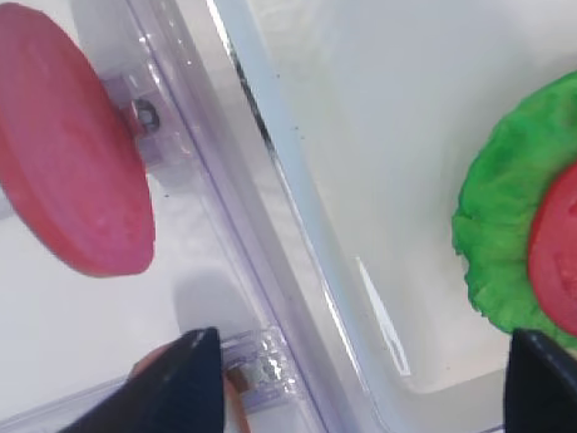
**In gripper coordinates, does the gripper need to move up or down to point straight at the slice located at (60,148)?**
up

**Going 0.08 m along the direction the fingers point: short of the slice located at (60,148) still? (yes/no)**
no

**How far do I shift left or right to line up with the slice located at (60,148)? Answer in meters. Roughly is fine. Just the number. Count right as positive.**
-0.07

